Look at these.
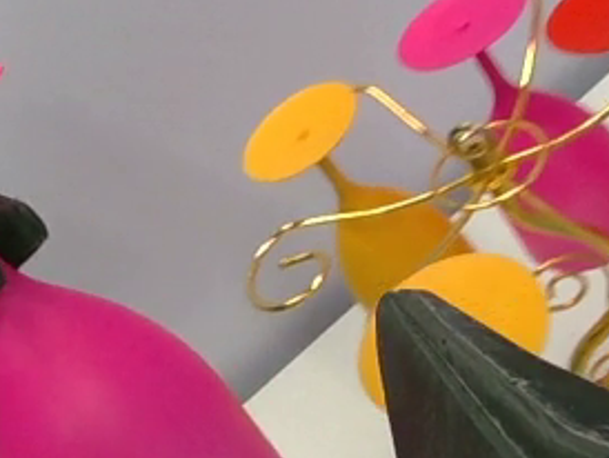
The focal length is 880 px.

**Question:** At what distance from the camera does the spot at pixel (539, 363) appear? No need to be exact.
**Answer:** 0.11 m.

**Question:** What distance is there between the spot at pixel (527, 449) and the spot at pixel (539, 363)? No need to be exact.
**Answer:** 0.02 m.

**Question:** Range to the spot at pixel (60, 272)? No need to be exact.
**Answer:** 0.78 m.

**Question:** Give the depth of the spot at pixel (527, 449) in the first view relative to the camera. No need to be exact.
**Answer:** 0.09 m.

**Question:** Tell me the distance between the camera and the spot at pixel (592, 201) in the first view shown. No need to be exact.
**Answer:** 0.46 m.

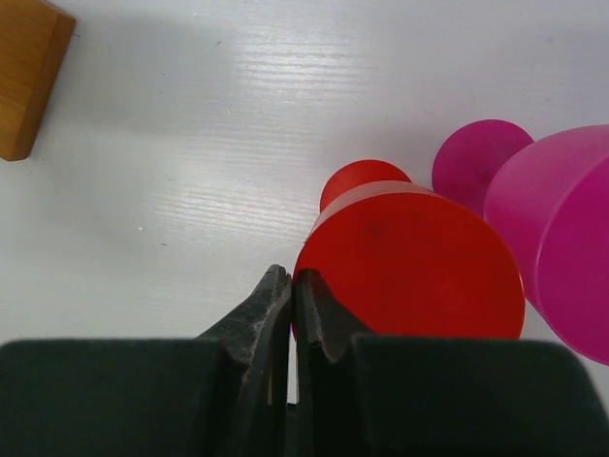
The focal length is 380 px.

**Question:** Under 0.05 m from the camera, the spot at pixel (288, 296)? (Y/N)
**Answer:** N.

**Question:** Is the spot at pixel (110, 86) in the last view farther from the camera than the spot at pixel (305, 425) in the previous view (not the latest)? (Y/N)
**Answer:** N.

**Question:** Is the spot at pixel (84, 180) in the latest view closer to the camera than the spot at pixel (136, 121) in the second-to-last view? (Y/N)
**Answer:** Y.

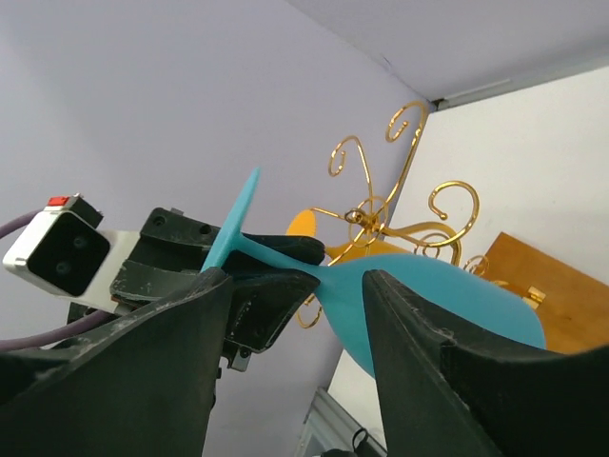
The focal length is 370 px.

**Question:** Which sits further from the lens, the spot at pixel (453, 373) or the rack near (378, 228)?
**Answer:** The rack near (378, 228).

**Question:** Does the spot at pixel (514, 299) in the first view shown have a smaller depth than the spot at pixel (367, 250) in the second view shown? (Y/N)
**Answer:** N.

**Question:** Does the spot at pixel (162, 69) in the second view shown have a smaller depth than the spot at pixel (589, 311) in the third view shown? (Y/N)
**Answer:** Y.

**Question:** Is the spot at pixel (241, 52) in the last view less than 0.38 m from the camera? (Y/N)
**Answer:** N.

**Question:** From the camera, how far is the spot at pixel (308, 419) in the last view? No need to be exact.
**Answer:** 0.85 m.

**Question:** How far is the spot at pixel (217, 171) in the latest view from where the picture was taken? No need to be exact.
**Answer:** 0.72 m.

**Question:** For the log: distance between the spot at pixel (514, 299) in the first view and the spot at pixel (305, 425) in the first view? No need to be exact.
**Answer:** 0.52 m.

